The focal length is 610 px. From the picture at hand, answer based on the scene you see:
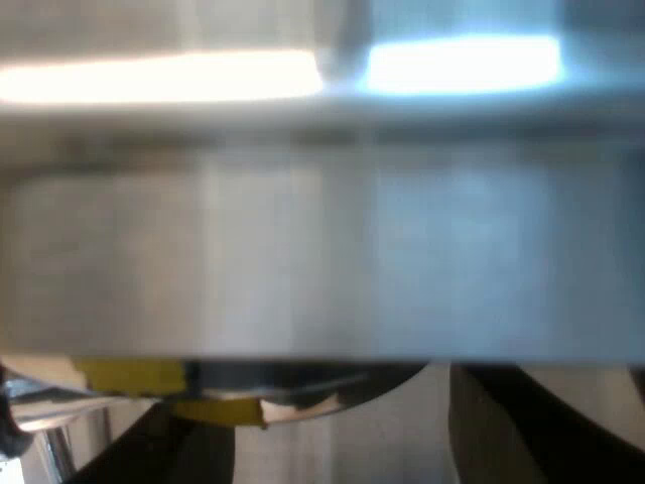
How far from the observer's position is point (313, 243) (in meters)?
0.075

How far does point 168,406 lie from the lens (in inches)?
3.57

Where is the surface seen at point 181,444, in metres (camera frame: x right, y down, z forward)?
(-0.021, 0.026, 0.085)

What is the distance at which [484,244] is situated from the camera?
2.90 inches

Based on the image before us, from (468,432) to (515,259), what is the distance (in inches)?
1.66

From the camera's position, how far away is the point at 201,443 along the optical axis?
3.66 inches

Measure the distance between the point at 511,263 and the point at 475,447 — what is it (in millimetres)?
41

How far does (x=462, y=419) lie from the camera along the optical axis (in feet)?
0.350

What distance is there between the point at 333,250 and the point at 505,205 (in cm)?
2.1

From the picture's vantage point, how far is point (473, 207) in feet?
0.240

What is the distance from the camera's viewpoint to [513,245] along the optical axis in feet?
0.241

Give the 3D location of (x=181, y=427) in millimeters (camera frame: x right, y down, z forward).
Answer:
(-21, 25, 88)

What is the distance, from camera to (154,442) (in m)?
0.084

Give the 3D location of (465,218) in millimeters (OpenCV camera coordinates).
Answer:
(16, -4, 73)

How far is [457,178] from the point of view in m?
0.073
